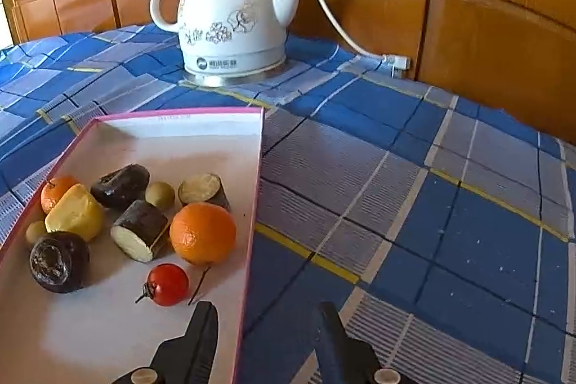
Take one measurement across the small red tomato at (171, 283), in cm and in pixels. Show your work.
True size: about 2.7 cm
Endpoints: (164, 307), (177, 265)
Size in pixels = sqrt((177 - 164)^2 + (307 - 265)^2) = 44 px
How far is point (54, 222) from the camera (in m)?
0.222
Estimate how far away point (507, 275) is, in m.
0.222
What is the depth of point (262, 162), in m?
0.311
